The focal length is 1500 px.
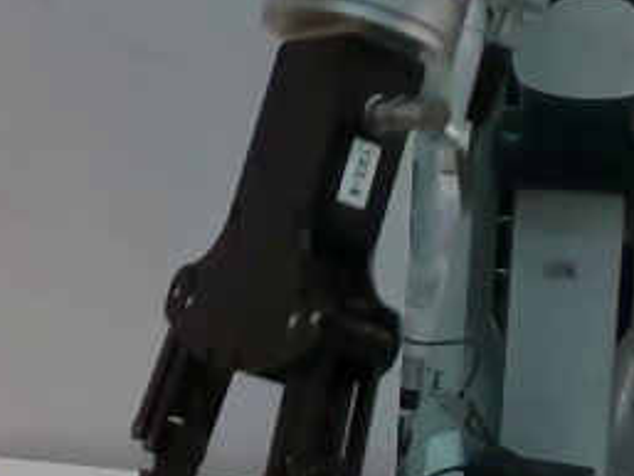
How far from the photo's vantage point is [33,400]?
794 millimetres

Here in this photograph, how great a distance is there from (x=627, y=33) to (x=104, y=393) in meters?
1.57

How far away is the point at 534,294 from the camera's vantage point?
2504 mm

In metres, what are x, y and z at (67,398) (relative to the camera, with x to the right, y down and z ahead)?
(-0.132, 0.085, 0.793)

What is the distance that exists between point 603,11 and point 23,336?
61.75 inches

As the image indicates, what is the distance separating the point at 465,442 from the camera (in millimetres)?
2547

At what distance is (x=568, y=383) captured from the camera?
250.2 centimetres

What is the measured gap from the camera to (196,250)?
779mm

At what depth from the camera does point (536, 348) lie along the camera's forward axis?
2.51 m

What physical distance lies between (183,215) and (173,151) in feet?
0.11

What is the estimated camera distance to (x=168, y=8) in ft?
2.52

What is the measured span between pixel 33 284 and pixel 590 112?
1.63 m

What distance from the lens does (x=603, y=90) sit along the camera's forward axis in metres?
2.27

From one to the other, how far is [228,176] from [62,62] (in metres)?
0.11

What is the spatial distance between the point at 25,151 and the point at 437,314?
69.73 inches

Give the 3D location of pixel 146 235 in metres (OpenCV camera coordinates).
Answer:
(-0.089, -0.001, 0.781)

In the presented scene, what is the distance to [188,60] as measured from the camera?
0.77 m

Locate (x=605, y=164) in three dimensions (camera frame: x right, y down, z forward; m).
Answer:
(0.439, -0.115, 2.346)
